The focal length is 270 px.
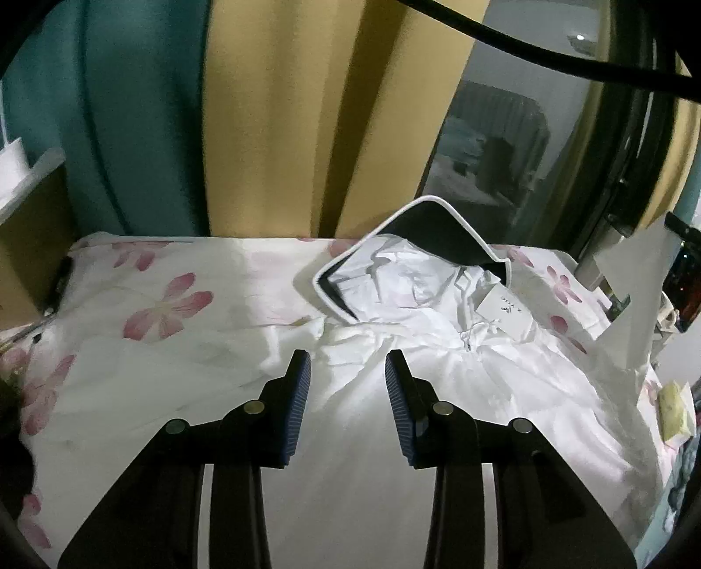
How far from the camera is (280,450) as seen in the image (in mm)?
65

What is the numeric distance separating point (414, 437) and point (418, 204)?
24.3cm

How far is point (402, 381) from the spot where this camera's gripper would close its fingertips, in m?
0.041

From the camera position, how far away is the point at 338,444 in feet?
0.546

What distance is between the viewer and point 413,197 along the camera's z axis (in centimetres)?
33.0

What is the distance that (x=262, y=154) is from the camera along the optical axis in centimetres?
23.7

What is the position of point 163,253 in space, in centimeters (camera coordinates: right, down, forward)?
(-22.2, -4.1, 27.1)

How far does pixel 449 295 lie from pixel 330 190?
7.66 inches

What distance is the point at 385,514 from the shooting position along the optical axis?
132mm

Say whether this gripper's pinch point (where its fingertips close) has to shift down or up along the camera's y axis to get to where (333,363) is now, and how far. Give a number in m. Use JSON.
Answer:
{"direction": "down", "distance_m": 0.024}

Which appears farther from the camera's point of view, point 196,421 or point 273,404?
point 196,421

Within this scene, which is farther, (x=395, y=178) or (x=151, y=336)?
(x=395, y=178)

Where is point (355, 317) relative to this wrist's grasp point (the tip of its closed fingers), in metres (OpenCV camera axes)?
(0.008, -0.007, 0.110)

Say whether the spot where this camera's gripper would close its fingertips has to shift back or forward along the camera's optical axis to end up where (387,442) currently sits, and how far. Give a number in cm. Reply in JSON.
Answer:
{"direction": "forward", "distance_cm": 4.3}

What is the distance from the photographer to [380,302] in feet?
0.886

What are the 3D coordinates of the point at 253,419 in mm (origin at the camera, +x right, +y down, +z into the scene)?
(-29, 40, 73)

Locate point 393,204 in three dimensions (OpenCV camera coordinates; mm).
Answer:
(58, -105, 328)

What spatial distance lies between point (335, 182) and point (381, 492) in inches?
12.29

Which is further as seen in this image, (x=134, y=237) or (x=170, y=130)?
(x=134, y=237)

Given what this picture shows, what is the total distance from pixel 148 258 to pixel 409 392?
1.049 feet

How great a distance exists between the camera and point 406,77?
19.0 centimetres

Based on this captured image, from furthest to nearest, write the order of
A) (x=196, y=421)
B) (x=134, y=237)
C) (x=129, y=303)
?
(x=134, y=237)
(x=129, y=303)
(x=196, y=421)

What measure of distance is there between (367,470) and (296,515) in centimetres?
6.0

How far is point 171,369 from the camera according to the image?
0.603 feet

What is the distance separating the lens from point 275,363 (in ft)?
0.690

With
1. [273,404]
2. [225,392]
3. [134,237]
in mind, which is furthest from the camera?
[134,237]
